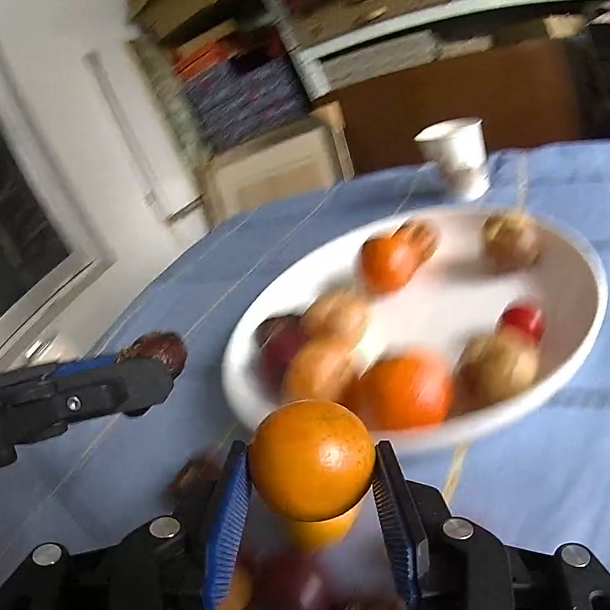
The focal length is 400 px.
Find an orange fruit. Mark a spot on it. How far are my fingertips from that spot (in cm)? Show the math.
Where the fingertips would meet: at (316, 461), depth ~ 12.9 cm
Orange fruit: at (312, 459), depth ~ 10.4 cm
Ahead = object depth - fingertip depth = 10.4 - 12.9 = -2.5 cm
Right of the fingertips ~ -0.1 cm
Down from the fingertips ~ -0.8 cm
Straight-line distance = sqrt(ahead**2 + right**2 + down**2) = sqrt((-2.5)**2 + (-0.1)**2 + (-0.8)**2) = 2.6 cm
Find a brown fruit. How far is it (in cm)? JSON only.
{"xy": [155, 351], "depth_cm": 15.2}
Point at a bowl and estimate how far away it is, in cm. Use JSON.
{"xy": [583, 324], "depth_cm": 18.0}
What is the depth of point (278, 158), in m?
1.346
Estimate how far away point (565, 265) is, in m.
0.230
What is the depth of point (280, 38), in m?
1.259
